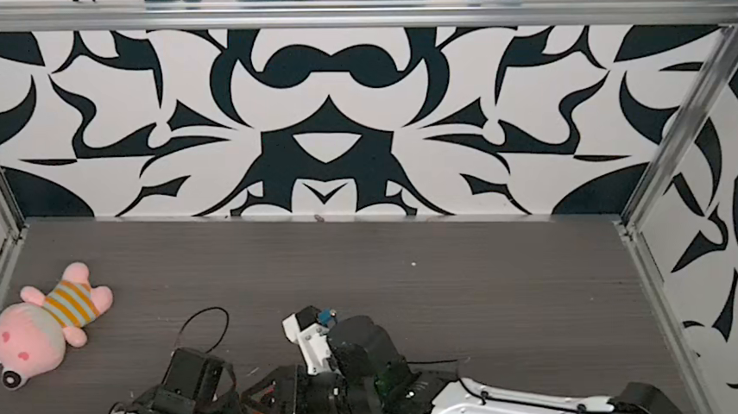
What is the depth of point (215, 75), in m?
1.048
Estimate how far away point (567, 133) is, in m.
1.137
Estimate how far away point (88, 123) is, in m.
1.110
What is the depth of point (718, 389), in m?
1.040
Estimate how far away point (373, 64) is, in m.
1.031
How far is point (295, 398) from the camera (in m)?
0.759
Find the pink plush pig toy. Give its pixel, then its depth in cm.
(33, 335), 97.7 cm
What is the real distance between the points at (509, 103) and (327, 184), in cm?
34.3
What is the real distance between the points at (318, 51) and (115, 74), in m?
0.320
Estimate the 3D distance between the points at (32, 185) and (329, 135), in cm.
55.2
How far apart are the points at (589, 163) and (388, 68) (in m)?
0.433
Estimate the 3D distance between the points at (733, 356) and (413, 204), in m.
0.572
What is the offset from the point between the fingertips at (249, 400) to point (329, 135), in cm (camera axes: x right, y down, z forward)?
11.8, -40.8, 27.6
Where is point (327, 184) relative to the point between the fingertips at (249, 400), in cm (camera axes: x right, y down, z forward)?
11.9, -33.9, 36.8
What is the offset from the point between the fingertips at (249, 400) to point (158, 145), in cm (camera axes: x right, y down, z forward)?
-18.2, -39.7, 30.2
